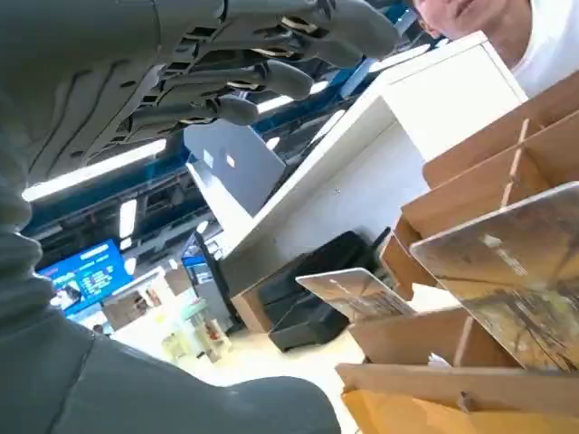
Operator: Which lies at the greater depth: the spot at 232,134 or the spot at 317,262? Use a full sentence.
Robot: Ranking the spot at 232,134 and the spot at 317,262 by depth, the farther comes out as the spot at 317,262.
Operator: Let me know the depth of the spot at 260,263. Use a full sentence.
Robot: The distance from the camera to the spot at 260,263 is 108.3 cm.
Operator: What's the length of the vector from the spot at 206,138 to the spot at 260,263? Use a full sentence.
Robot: As the crow flies, the spot at 206,138 to the spot at 260,263 is 46.9 cm.
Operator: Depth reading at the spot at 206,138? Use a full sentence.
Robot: The photo places the spot at 206,138 at a depth of 70.4 cm.
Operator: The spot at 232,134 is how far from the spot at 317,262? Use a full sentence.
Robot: The segment joining the spot at 317,262 and the spot at 232,134 has a length of 28.3 cm.
